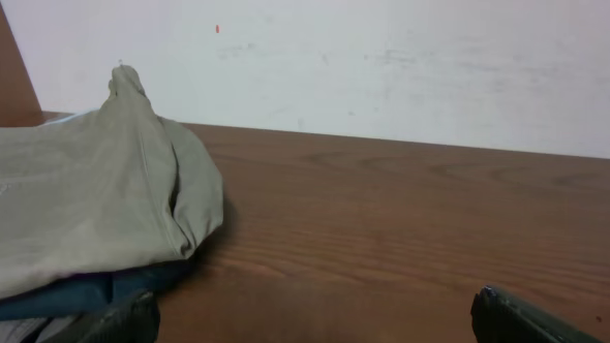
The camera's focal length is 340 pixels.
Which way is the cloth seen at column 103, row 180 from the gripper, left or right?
left
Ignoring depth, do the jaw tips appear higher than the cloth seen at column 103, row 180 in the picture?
no
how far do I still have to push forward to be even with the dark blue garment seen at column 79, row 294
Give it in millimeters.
about 118 millimeters
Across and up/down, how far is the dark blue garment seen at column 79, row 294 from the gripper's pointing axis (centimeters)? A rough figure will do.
18 centimeters left, 11 centimeters down
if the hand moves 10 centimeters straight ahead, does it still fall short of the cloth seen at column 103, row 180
yes
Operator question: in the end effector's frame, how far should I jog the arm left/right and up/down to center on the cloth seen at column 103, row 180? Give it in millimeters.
182 millimeters left, 49 millimeters down
